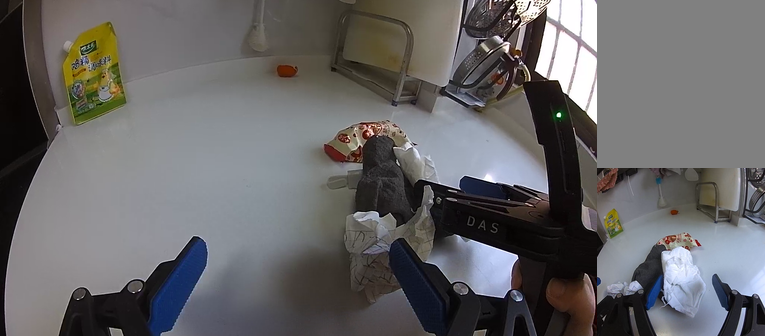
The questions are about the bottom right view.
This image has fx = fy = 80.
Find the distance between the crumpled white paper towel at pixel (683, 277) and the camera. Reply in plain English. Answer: From the lens, the crumpled white paper towel at pixel (683, 277) is about 11.6 centimetres away.
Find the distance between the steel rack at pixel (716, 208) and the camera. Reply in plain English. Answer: From the lens, the steel rack at pixel (716, 208) is about 24.0 centimetres away.
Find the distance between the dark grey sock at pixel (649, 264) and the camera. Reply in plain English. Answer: From the lens, the dark grey sock at pixel (649, 264) is about 12.8 centimetres away.
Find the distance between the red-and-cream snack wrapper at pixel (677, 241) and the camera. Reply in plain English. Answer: From the lens, the red-and-cream snack wrapper at pixel (677, 241) is about 18.4 centimetres away.
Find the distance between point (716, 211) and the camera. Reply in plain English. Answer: From the lens, point (716, 211) is about 24.9 centimetres away.
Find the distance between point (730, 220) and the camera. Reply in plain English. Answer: From the lens, point (730, 220) is about 28.2 centimetres away.
